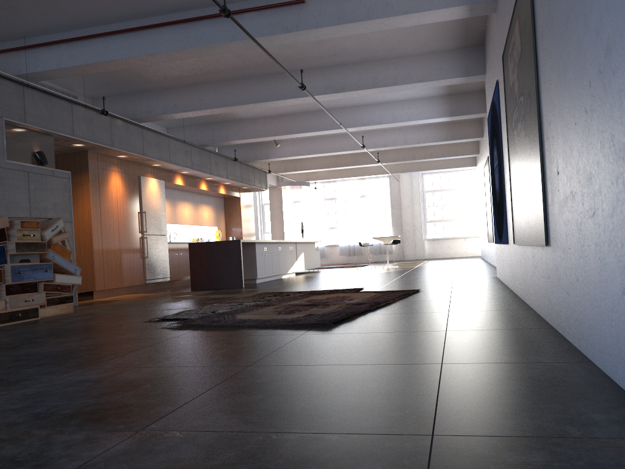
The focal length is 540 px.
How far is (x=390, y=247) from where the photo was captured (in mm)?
23706

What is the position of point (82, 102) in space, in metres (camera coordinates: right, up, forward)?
(-4.23, 2.39, 9.02)

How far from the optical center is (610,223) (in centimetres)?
227

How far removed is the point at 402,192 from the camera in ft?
77.6

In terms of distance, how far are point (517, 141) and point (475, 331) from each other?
2.21m

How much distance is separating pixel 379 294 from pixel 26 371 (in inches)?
175

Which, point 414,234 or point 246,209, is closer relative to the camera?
point 246,209

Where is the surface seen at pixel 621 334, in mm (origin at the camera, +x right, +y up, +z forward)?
(1170, -360, 2209)

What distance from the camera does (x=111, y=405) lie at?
2.46 metres

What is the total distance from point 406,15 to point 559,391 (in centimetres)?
559

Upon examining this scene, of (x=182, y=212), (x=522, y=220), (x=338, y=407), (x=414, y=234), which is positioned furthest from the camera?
(x=414, y=234)

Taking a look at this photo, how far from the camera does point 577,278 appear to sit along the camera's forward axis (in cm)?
297

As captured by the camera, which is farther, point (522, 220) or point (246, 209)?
point (246, 209)

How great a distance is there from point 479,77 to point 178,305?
20.5 ft

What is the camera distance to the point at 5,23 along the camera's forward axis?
731 cm

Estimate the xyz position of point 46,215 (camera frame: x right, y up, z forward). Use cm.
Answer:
(-433, 46, 808)

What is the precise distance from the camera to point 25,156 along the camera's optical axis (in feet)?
25.9

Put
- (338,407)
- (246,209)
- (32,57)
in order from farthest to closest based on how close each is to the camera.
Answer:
(246,209)
(32,57)
(338,407)

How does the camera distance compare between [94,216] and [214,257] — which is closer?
[94,216]

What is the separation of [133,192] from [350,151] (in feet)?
21.8

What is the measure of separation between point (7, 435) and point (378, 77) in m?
8.63

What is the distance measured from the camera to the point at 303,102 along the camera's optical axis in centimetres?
1024

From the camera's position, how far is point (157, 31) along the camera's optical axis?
7.37m
